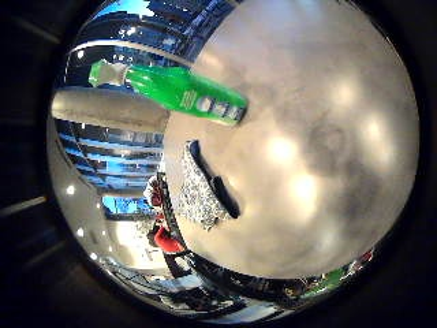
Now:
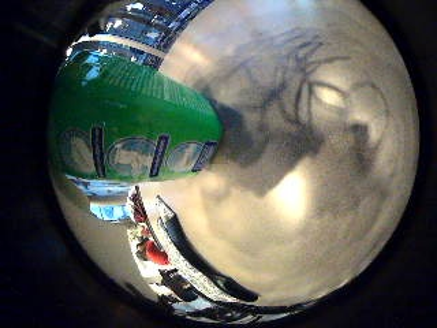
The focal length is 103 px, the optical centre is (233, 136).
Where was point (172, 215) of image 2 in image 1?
[196, 141]
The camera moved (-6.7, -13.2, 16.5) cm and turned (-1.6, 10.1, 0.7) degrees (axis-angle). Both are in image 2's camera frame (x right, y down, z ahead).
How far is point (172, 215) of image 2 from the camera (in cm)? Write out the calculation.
Match in image 1: (196, 141)
Lens distortion: too large to triangulate
Estimated depth ≈ 13.7 cm
